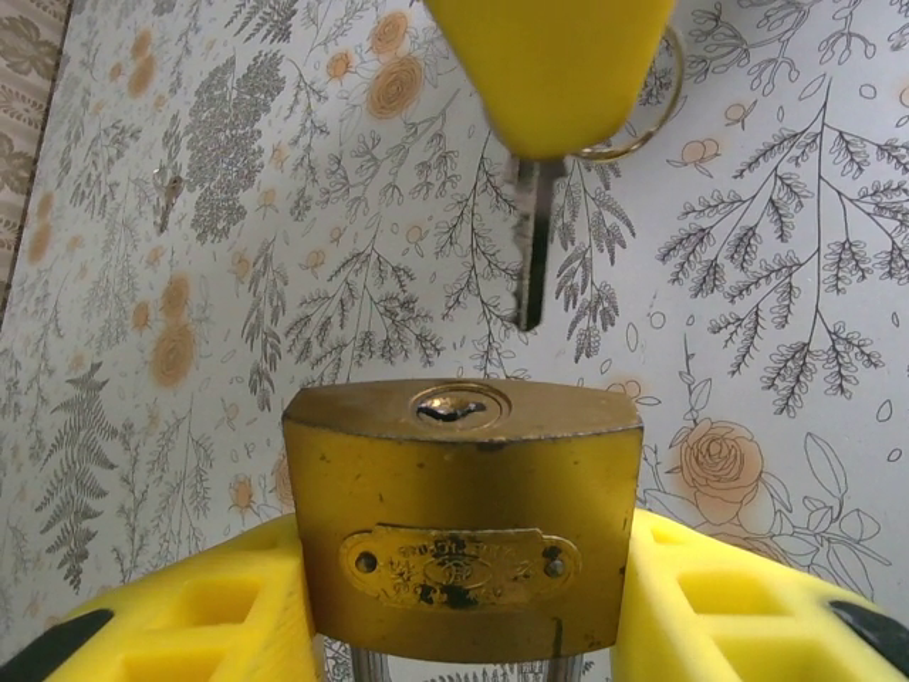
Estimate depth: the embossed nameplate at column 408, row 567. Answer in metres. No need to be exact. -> 0.07 m.
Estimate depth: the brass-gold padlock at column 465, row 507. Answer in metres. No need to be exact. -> 0.07 m.
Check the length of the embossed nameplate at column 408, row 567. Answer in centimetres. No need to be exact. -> 3 cm.
